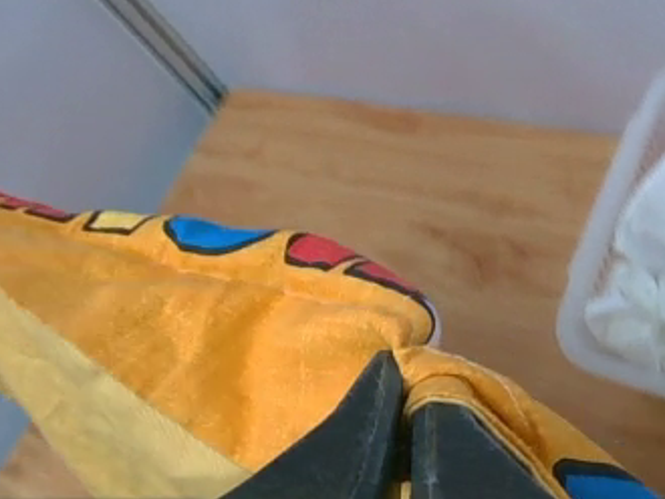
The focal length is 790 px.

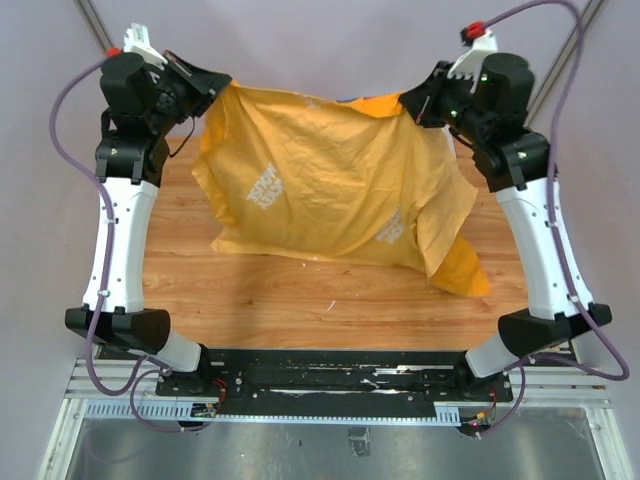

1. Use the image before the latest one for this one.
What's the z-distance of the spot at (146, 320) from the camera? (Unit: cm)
Somewhere near 21.4 centimetres.
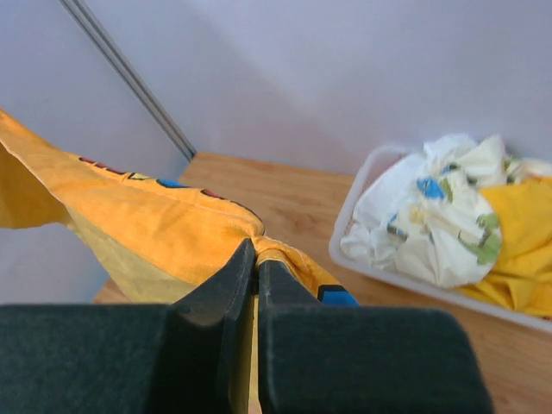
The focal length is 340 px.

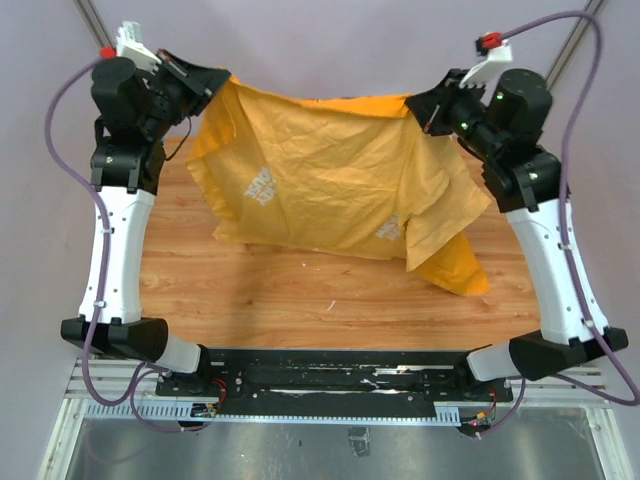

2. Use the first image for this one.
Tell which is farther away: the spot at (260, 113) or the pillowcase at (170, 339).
The spot at (260, 113) is deeper.
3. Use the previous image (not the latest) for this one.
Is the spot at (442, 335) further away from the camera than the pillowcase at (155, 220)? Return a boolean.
false
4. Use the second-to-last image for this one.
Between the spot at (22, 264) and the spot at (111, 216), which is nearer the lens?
The spot at (111, 216) is the nearer one.
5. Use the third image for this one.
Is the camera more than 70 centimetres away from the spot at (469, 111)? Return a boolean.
false
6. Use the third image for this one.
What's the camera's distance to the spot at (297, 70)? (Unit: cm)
I'd say 59.1 centimetres.
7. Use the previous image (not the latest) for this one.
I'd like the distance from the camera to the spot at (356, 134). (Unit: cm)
Somewhere near 65.5 centimetres.
